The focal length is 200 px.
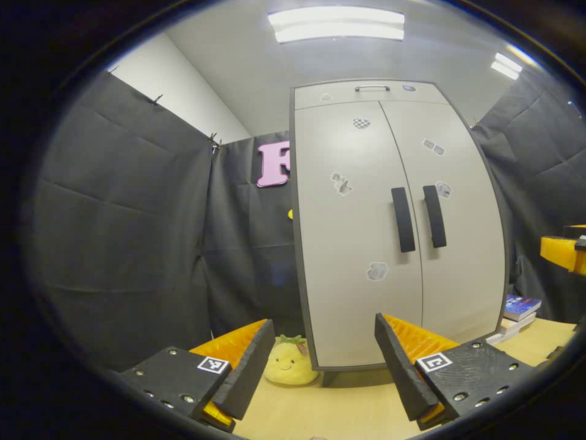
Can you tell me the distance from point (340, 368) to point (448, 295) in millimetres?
341

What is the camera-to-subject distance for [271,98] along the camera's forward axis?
2.201 m

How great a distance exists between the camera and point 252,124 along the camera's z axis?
2.754m

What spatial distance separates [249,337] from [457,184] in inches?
19.91

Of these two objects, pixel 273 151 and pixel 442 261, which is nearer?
pixel 442 261

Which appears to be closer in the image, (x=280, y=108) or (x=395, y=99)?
(x=395, y=99)

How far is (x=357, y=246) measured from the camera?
0.401 m

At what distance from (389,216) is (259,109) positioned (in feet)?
9.222

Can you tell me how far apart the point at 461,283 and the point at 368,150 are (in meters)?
0.426

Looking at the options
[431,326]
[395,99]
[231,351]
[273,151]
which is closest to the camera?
[231,351]

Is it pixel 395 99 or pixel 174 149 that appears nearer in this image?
pixel 395 99

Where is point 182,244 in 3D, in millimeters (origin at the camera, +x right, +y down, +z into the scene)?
(-591, 142, 916)

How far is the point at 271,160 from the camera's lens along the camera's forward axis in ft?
3.979

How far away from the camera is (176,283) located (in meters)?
0.804

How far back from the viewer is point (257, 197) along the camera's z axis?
44.96 inches

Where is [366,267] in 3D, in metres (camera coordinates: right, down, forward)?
(0.156, 0.116, 0.386)

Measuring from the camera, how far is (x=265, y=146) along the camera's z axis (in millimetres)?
1246

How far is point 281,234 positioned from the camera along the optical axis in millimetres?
1063

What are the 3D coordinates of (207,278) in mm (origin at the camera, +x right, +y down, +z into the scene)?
(-524, 389, 1045)

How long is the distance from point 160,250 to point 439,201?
106.0 cm

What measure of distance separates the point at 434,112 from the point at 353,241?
513 mm

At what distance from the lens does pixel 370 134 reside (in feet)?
1.450

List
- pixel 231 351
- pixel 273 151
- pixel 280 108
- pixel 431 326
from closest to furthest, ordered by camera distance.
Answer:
1. pixel 231 351
2. pixel 431 326
3. pixel 273 151
4. pixel 280 108
